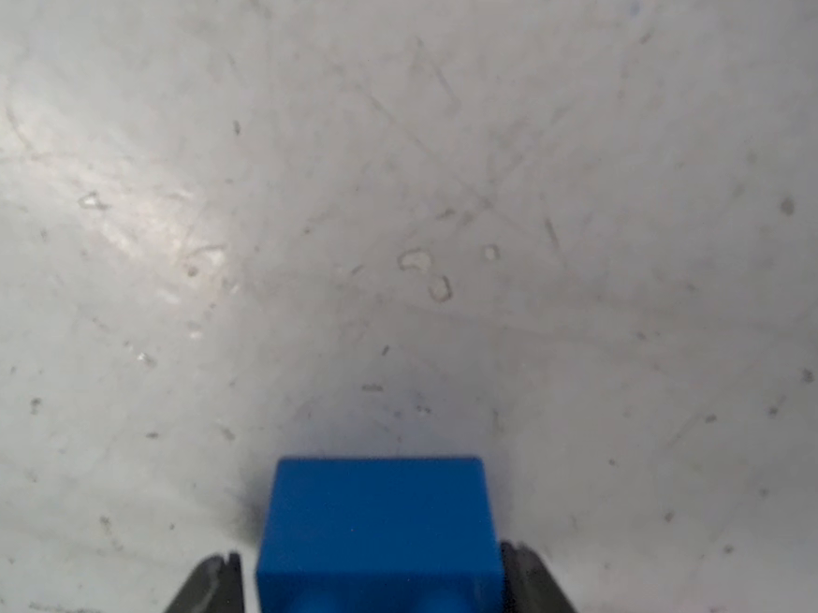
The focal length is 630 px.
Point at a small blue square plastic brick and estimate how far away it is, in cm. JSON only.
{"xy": [379, 557], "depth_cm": 7.9}
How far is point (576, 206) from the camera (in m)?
0.080
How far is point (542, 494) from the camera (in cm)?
9.7
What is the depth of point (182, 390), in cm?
9.2
